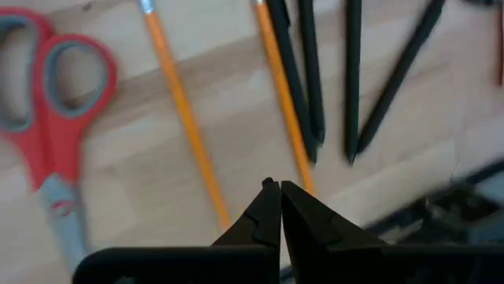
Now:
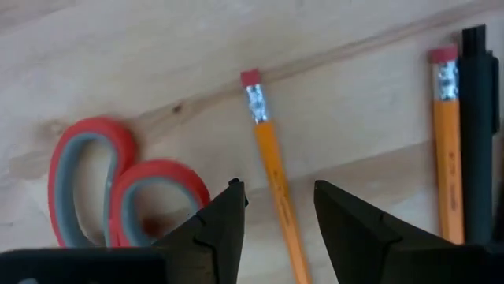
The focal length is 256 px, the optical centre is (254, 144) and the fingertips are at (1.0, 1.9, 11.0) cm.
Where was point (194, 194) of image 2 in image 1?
[105, 67]
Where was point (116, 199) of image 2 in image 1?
[36, 68]
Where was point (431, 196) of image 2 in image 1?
[268, 72]
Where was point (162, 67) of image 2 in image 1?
out of view
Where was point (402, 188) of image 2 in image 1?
[249, 66]
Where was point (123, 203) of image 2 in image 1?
[43, 72]
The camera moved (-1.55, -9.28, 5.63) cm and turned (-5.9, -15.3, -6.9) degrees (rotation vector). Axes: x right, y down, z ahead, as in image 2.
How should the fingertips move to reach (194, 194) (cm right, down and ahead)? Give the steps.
Same point in image 1: (105, 67)
Lens distortion: small
With the camera's turn undone = (105, 67) rotated by (5.9, 15.3, 6.9) degrees = (193, 34)
Disparity in y = 34 - 194 = -160 px
Pixels from centre = 34 - 144 = -110 px
Depth = (focal length * move down - pixels from centre * move ahead) / disparity = (256 * (-9.28) - (-110) * 5.63) / (-160) = (-2375.68 - (-619.3)) / (-160) = -1756.38 / (-160) = 11.0 cm
Right of the camera = (x - centre x) * depth / focal length = (194 - 254) * 11.0 / 256 = -2.6 cm
Down from the camera = (y - centre y) * depth / focal length = (194 - 144) * 11.0 / 256 = 2.1 cm
Offset = (right, down, depth) - fingertips = (-2.6, 2.1, 11.0) - (1.0, 1.9, 11.0) = (-3.6, 0.2, 0.0) cm
Is that point where the fingertips would close? maybe
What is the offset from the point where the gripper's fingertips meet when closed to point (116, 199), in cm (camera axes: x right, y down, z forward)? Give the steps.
Same point in image 1: (36, 68)
Lens distortion: small
With the camera's turn undone = (36, 68) rotated by (5.9, 15.3, 6.9) degrees = (139, 34)
Disparity in y = 34 - 199 = -165 px
Pixels from centre = 34 - 144 = -110 px
Depth = (focal length * move down - pixels from centre * move ahead) / disparity = (256 * (-9.28) - (-110) * 5.63) / (-165) = (-2375.68 - (-619.3)) / (-165) = -1756.38 / (-165) = 10.6 cm
Right of the camera = (x - centre x) * depth / focal length = (116 - 254) * 10.6 / 256 = -5.7 cm
Down from the camera = (y - centre y) * depth / focal length = (199 - 144) * 10.6 / 256 = 2.3 cm
Offset = (right, down, depth) - fingertips = (-5.7, 2.3, 10.6) - (1.0, 1.9, 11.0) = (-6.7, 0.4, -0.4) cm
Is that point where the fingertips would close? no
